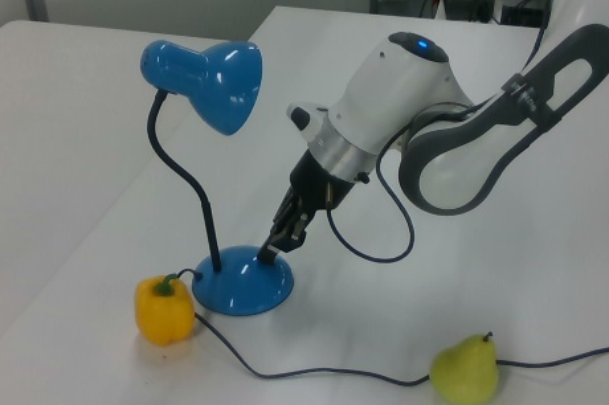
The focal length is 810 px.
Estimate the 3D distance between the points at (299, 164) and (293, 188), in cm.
3.1
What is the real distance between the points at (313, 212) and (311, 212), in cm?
0.2
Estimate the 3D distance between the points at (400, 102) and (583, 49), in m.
0.20
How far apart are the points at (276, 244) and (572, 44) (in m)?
0.42
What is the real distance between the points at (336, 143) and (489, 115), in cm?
18.7
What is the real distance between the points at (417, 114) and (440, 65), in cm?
6.8
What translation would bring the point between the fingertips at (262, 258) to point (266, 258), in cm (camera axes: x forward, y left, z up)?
-1.6, -0.5, 0.1
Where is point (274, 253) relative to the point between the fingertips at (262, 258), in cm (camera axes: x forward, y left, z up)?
-2.4, -1.6, 0.8
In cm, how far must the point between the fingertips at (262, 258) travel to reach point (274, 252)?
3.2
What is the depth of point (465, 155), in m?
0.84
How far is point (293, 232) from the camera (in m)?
1.00
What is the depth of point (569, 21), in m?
0.81
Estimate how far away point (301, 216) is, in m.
1.00
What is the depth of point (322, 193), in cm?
98.3
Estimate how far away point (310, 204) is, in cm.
99.3
